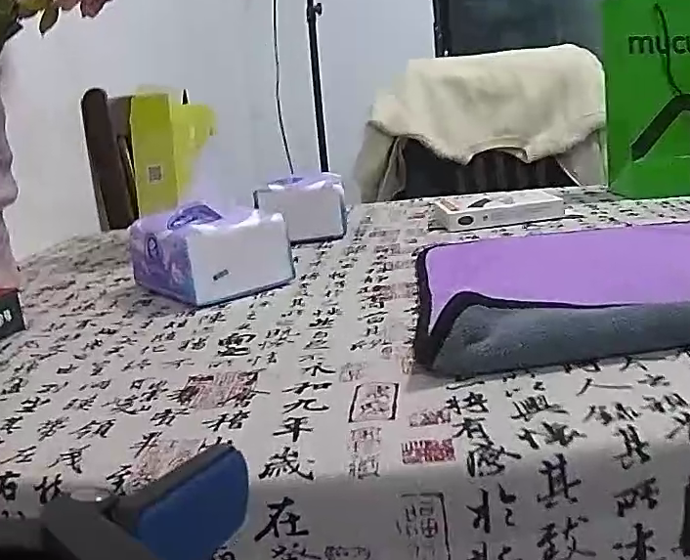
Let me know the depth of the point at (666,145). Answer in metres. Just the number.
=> 0.846
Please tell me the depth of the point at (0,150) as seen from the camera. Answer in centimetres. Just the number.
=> 69.4
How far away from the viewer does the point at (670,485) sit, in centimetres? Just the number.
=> 27.4
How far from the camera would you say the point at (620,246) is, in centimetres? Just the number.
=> 59.1
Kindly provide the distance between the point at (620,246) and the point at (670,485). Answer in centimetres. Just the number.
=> 35.2
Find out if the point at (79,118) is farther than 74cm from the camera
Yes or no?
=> yes
